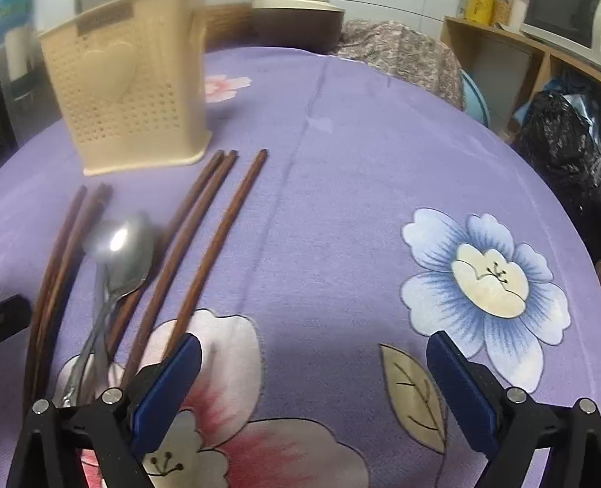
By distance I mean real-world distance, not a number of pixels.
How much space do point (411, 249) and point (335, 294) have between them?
0.06m

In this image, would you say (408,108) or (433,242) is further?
(408,108)

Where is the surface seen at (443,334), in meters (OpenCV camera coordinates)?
(0.057, 0.036, 0.103)

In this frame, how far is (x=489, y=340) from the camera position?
0.13 m

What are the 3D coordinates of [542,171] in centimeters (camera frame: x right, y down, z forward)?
(49.0, -15.3, 42.9)

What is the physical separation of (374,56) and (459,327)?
710mm

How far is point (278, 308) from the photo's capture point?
0.15 metres

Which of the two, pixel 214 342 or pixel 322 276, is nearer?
pixel 214 342

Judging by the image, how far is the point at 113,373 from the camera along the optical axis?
0.375 feet

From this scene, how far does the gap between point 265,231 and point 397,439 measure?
139mm

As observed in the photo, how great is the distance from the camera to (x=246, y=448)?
9.9cm

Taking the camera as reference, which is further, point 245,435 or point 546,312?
point 546,312

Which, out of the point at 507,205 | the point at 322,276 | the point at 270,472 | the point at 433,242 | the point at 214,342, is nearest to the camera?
the point at 270,472

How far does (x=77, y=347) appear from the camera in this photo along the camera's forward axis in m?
0.12

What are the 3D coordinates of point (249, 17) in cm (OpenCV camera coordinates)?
(-15.4, -65.5, 64.6)

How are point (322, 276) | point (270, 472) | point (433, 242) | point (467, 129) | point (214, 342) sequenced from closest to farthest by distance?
1. point (270, 472)
2. point (214, 342)
3. point (322, 276)
4. point (433, 242)
5. point (467, 129)

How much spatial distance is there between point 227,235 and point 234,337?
69 millimetres

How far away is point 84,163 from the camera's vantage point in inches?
8.66

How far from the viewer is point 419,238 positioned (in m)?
0.18

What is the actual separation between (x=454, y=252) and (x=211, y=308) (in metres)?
0.15

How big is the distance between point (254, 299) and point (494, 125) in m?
1.14

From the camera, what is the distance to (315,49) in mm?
621

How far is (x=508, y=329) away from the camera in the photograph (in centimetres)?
13.8
